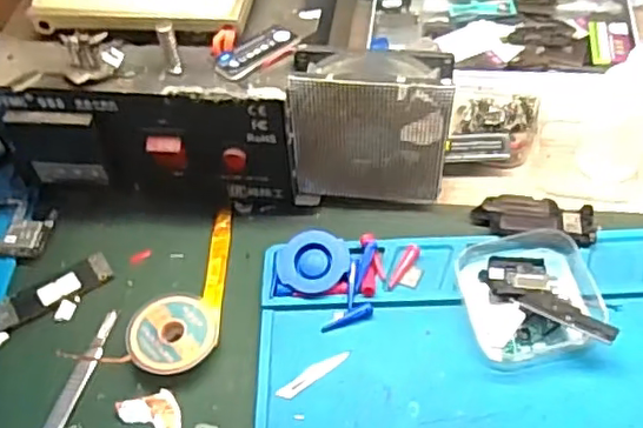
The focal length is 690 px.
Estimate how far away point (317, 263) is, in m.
0.36
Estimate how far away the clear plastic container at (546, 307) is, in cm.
34.2
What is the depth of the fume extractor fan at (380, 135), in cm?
36.5
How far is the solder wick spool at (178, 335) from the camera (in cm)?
34.7
